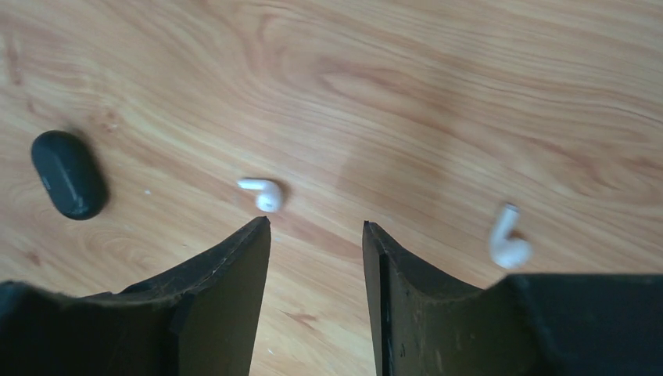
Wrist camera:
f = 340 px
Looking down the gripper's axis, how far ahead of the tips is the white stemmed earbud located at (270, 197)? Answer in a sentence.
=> It's 4.3 cm.
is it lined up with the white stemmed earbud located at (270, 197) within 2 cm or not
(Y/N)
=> N
